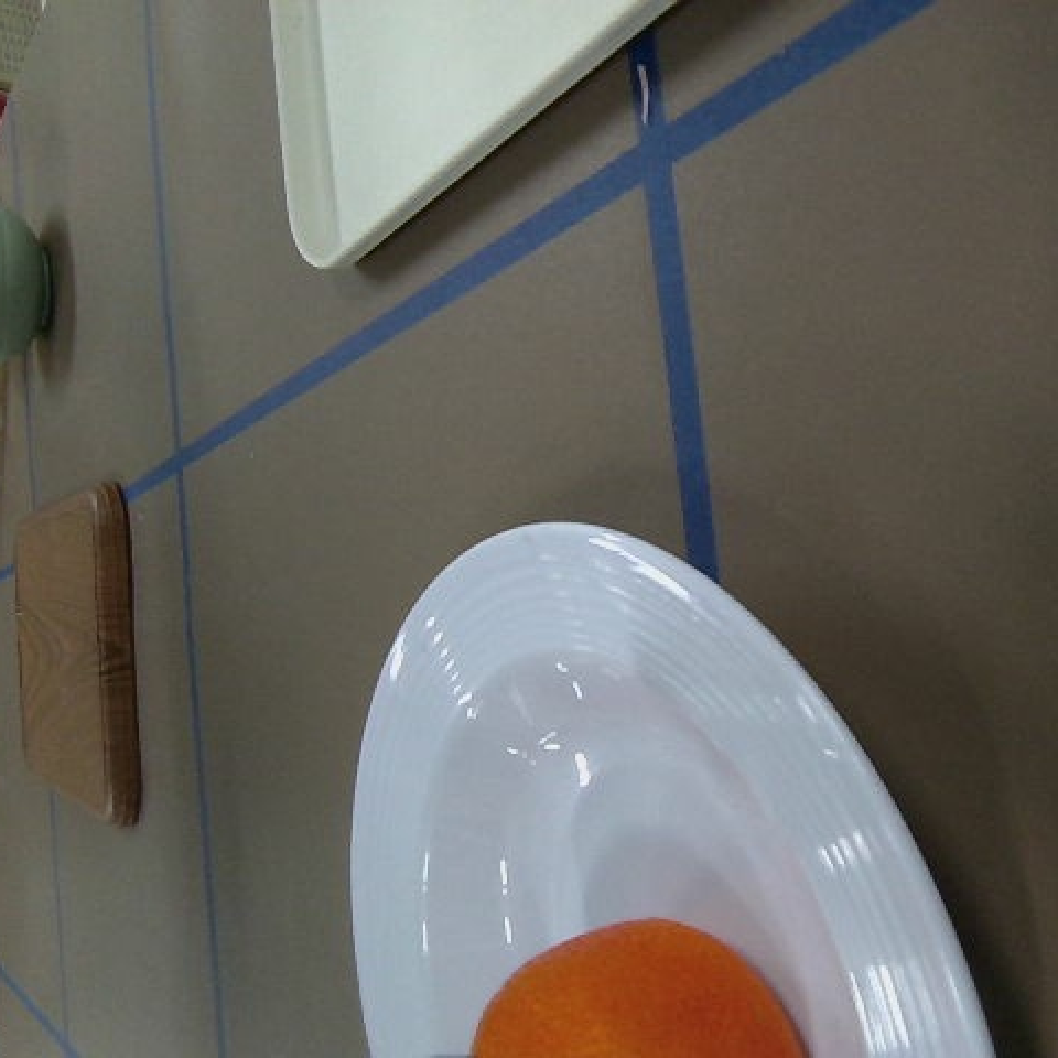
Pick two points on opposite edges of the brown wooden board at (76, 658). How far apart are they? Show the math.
Physical size ≈ 20.3 cm
Endpoints: (70, 498), (83, 802)
Size in the image = sqrt((83 - 70)^2 + (802 - 498)^2) = 304 px
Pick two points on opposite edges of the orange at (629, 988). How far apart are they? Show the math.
Physical size ≈ 5.6 cm
Endpoints: (501, 988), (768, 988)
Size in the image = 768 - 501 = 267 px
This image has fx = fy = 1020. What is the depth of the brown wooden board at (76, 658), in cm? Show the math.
Distance = focal length * physical size / size in the image = 1020 * 20.3 / 304 = 68.1 cm
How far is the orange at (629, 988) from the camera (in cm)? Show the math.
Distance = focal length * physical size / size in the image = 1020 * 5.6 / 267 = 21.4 cm
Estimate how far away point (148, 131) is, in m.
0.565
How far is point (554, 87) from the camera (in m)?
0.264
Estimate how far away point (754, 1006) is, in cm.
21.0
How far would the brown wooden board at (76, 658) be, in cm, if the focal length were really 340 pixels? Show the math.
Distance = focal length * physical size / size in the image = 340 * 20.3 / 304 = 22.7 cm
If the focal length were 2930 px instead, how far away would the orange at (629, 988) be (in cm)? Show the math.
Distance = focal length * physical size / size in the image = 2930 * 5.6 / 267 = 61.5 cm
